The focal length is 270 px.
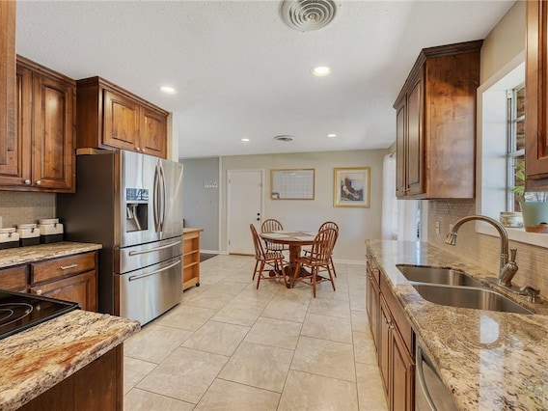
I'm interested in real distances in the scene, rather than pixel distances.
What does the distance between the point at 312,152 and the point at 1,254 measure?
483 cm

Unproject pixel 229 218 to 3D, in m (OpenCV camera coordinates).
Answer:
(-1.04, 0.30, 6.15)

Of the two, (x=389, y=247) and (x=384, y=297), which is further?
(x=389, y=247)

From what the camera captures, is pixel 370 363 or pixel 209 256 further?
pixel 209 256

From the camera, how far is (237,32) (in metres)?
1.68

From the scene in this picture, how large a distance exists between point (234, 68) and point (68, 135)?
5.39 ft

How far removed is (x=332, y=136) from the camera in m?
4.28

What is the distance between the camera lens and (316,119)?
339 centimetres

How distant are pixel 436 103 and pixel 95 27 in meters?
2.27

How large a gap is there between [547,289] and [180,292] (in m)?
3.10

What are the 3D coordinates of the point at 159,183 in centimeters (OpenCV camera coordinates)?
(-118, -22, 275)

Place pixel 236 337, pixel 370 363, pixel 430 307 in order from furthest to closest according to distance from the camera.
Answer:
pixel 236 337, pixel 370 363, pixel 430 307

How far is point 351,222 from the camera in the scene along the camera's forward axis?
17.7 feet

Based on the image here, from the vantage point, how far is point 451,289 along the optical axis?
1.41 metres

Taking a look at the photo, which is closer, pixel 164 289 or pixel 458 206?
pixel 458 206

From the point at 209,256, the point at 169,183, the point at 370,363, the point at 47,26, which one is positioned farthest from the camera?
the point at 209,256

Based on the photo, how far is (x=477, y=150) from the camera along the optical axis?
1801mm

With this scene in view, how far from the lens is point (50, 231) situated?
91.9 inches

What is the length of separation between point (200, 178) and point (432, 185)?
5318 mm

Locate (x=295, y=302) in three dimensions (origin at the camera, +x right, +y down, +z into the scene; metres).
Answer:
(0.27, 1.21, 3.32)

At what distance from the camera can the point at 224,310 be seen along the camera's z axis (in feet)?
10.0

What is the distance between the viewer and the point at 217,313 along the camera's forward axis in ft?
9.74

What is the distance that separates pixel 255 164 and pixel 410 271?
15.0ft
